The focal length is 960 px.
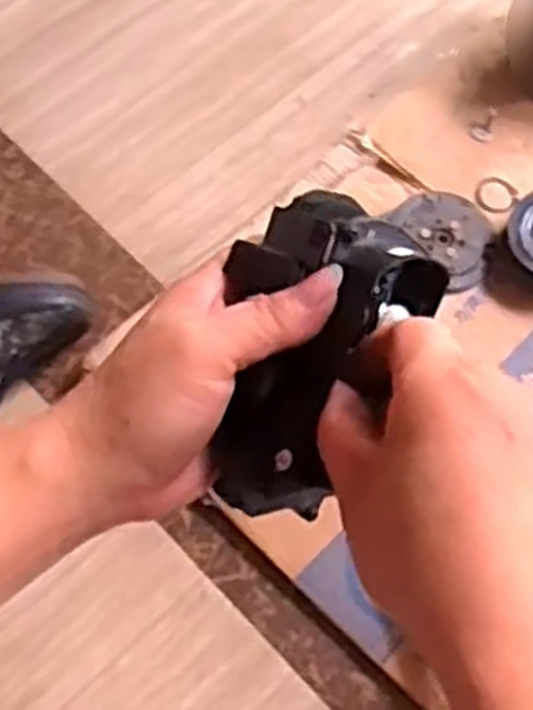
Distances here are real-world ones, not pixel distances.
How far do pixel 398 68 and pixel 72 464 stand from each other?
2.582 feet

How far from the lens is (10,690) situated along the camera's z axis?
756mm

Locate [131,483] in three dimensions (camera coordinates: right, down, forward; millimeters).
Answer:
(-49, 47, 353)

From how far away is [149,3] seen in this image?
1.082 meters

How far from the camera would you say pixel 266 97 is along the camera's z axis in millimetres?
1014

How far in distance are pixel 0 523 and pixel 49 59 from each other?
82.8cm

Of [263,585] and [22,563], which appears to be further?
[263,585]

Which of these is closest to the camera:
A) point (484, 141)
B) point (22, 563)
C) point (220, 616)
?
point (22, 563)

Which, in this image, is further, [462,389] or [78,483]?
[78,483]

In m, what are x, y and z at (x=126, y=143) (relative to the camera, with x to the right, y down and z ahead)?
(-0.146, -0.221, 1.008)

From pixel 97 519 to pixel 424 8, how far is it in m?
0.874

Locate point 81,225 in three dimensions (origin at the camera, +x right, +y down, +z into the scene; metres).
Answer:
(-0.184, -0.129, 0.962)

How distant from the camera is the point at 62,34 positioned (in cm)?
107.0

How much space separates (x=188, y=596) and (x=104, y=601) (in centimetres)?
6.8

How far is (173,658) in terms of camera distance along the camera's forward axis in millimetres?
769

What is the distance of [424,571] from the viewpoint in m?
0.290

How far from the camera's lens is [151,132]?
101.1 cm

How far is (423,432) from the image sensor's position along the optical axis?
30.1 centimetres

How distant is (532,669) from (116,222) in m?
0.761

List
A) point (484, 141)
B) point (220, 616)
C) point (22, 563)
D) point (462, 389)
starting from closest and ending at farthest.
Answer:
point (462, 389)
point (22, 563)
point (220, 616)
point (484, 141)

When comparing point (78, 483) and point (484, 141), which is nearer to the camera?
point (78, 483)

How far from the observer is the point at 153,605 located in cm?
78.4

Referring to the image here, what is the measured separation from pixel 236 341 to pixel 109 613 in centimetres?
49.8
